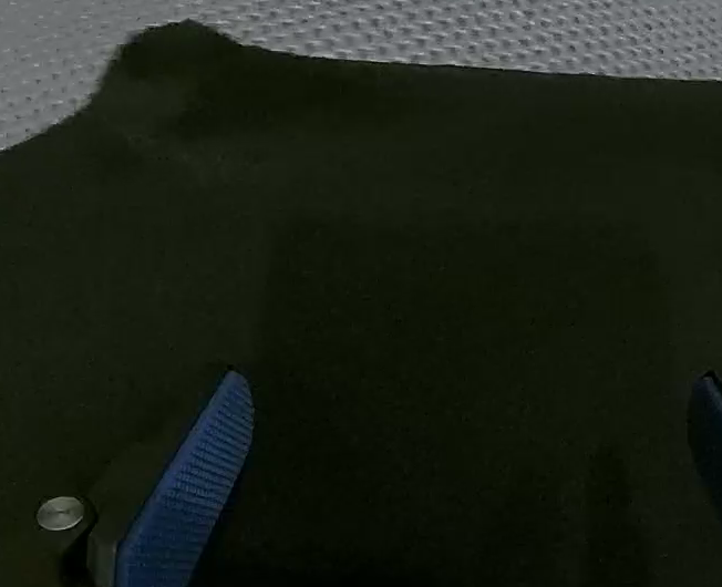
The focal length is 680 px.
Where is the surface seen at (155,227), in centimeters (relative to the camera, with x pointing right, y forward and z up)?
(-5.2, 16.7, 1.5)

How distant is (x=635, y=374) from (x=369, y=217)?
77mm

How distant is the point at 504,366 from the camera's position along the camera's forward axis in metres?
0.158

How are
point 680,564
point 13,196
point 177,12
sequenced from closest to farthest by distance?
point 680,564, point 13,196, point 177,12

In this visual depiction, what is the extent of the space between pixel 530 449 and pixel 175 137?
0.389 feet

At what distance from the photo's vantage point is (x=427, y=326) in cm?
16.1

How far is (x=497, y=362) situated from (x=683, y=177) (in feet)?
0.276

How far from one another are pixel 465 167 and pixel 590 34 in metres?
0.074

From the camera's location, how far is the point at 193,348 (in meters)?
0.156

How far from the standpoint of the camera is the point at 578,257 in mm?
172

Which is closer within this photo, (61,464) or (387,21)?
(61,464)

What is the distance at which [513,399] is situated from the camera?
0.154 meters

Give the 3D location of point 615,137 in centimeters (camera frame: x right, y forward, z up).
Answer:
(7.3, 18.5, 4.4)

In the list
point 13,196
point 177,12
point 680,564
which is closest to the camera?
point 680,564

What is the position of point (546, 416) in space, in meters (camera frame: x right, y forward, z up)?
(0.042, 0.153, -0.029)

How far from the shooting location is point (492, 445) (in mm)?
150

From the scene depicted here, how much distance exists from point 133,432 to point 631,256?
0.436ft

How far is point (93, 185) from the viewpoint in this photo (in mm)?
170

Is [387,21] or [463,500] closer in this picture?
[463,500]

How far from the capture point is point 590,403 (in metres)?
0.155

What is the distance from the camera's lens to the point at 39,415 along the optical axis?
0.149 m

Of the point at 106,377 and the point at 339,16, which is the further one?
the point at 339,16

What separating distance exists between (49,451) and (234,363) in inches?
1.96
